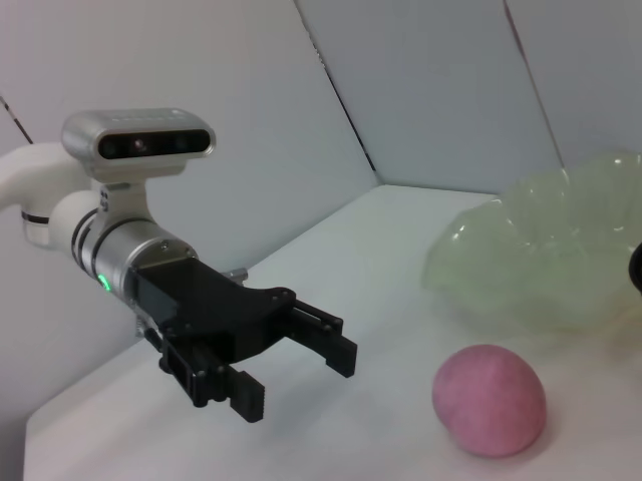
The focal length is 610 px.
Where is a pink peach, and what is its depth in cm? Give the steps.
Location: (490, 398)
Edge pixels: (448, 432), (532, 370)
Size in pixels = √((532 - 448)² + (432 - 370)²) = 104 px
Real size ≈ 6.5 cm
Distance from the camera = focal length × real size / size in pixels = 610 × 6.5 / 104 = 38.1 cm
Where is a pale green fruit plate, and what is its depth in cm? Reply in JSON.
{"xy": [543, 260], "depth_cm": 53.9}
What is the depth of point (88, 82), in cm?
78.9
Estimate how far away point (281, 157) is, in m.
0.913
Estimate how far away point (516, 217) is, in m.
0.560
